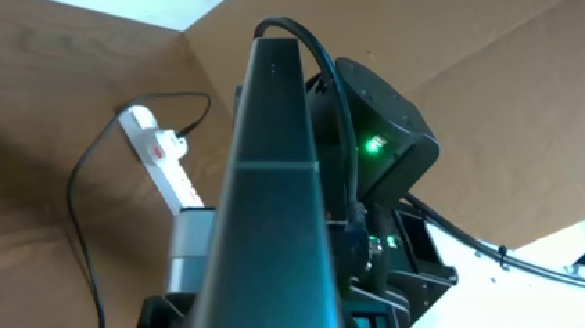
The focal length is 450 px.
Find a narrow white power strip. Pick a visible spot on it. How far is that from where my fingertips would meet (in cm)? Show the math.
Where the fingertips would meet: at (276, 283), depth ≈ 9.5 cm
Narrow white power strip: at (161, 148), depth ≈ 66.0 cm
Ahead = object depth - fingertip depth = 66.0 - 9.5 = 56.5 cm
Right of the fingertips ≈ -17.4 cm
Down from the fingertips ≈ 0.2 cm
Distance = sqrt(ahead^2 + right^2 + down^2) = sqrt(56.5^2 + (-17.4)^2 + 0.2^2) = 59.1 cm
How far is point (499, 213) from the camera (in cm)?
94.6
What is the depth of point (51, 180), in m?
0.510
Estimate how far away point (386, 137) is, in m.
0.219
